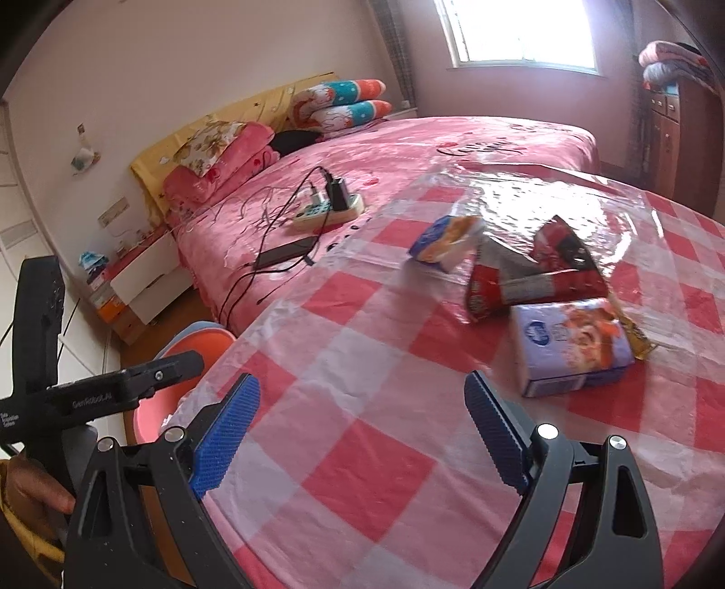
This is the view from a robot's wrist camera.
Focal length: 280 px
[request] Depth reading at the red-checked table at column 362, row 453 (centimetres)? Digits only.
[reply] 14.0
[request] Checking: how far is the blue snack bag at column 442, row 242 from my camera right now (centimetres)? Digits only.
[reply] 20.5
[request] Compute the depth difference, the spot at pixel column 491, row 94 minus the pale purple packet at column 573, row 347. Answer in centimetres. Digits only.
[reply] 171.2
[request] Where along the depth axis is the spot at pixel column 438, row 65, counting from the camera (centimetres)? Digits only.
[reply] 194.6
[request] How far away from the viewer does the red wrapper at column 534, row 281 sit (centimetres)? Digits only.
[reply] 16.0
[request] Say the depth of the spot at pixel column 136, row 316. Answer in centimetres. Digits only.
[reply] 136.8
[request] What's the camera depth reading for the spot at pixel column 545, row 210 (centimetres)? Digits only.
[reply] 26.7
